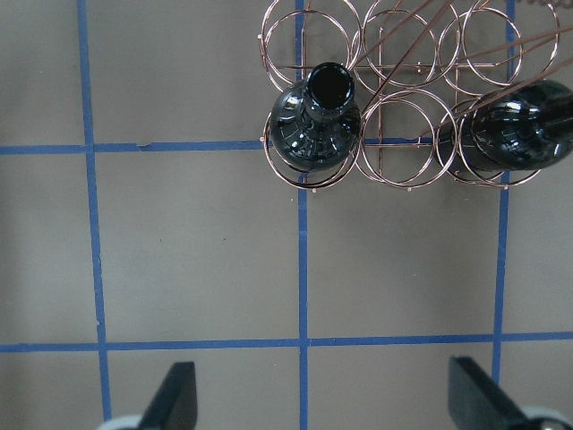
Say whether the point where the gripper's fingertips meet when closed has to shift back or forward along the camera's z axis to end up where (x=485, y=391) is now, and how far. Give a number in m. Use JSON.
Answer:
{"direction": "back", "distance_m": 0.040}

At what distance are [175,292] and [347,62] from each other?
33.2cm

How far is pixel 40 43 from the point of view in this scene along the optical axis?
1.508 feet

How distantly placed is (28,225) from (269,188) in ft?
0.941

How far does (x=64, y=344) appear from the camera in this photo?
50.1cm

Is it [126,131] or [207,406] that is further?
[207,406]

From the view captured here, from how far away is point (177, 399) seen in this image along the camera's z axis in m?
0.121

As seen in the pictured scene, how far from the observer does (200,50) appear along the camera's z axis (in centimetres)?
46.4

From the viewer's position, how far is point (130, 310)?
49.7 centimetres

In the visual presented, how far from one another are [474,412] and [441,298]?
0.398 m

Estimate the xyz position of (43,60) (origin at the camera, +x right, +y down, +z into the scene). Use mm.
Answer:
(-279, -171, 462)

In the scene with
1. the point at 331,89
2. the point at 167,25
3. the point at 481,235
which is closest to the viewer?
the point at 331,89

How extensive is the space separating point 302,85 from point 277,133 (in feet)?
0.129

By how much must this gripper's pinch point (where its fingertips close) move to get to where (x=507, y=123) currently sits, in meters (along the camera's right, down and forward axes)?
(0.155, -0.129, 0.158)

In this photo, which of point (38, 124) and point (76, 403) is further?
point (76, 403)

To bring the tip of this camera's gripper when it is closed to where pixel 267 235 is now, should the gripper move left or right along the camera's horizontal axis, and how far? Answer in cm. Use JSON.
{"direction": "left", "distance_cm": 4.0}

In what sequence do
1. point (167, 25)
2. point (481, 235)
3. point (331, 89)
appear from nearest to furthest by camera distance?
point (331, 89), point (167, 25), point (481, 235)

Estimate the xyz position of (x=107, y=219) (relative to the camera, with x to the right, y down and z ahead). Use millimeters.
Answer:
(-215, 8, 484)

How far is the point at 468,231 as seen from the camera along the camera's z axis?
49.1 centimetres

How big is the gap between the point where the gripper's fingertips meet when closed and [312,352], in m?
0.365

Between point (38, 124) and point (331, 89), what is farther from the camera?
point (38, 124)

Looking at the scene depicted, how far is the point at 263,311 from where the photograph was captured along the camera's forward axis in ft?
1.640

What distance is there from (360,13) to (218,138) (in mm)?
213

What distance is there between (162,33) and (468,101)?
0.351 meters

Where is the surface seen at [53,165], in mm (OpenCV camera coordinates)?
(-275, -54, 476)

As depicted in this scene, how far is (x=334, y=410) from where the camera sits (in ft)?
1.693

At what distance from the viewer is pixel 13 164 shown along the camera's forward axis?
1.558 feet
